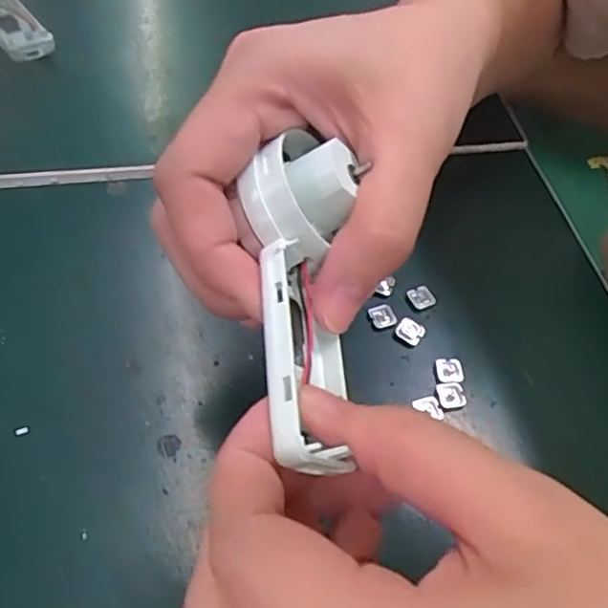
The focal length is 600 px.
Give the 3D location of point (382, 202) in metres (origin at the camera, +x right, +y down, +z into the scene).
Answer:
(0.021, -0.027, 0.157)

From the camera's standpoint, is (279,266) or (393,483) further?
(279,266)

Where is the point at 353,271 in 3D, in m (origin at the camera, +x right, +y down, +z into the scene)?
(0.013, -0.009, 0.157)

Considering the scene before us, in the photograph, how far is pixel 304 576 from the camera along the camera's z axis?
103 millimetres

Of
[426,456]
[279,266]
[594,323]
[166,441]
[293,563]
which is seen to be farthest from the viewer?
[594,323]

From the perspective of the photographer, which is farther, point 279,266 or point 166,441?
point 166,441

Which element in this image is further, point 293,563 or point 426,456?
point 426,456

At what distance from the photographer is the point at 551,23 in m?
0.290

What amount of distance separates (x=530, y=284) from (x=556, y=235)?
0.133 ft

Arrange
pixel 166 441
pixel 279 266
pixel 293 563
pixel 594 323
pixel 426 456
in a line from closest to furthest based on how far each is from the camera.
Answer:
pixel 293 563, pixel 426 456, pixel 279 266, pixel 166 441, pixel 594 323

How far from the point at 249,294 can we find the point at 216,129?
4.3 cm

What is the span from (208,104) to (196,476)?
0.125 meters

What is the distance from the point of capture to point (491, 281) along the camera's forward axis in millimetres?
278

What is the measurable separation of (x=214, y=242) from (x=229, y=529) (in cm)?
7.1

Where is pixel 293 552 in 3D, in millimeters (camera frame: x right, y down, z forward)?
(-2, 44, 108)

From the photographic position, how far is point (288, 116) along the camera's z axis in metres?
0.160

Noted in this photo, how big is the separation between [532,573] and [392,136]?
0.357ft

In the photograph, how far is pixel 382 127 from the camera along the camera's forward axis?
0.161m

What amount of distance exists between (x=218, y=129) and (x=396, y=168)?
0.048 meters

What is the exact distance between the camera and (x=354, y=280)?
6.22 inches

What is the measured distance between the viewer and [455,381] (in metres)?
0.234

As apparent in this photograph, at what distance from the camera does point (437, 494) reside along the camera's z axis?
124 mm

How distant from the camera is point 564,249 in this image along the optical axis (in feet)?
0.962
